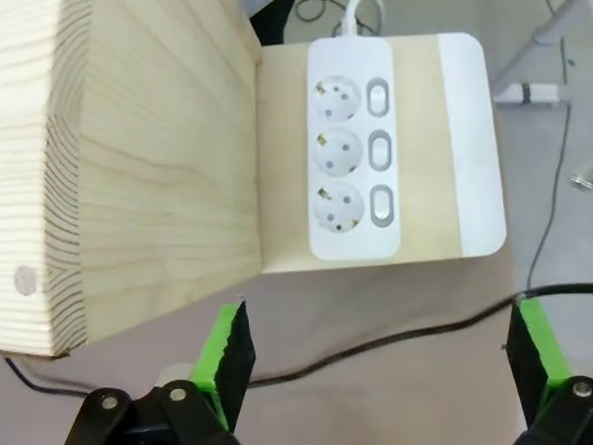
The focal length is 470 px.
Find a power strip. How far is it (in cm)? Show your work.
Position in the image: (351, 103)
Edges: (346, 37), (356, 260)
Span in pixels = sqrt((356 - 346)^2 + (260 - 37)^2) = 223 px
Physical span ≈ 17.7 cm
Distance from the camera = focal length * physical span / span in pixels = 470 * 17.7 / 223 = 37.3 cm
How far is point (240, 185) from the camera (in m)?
0.325
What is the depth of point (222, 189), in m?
0.280
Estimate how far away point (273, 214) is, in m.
0.389
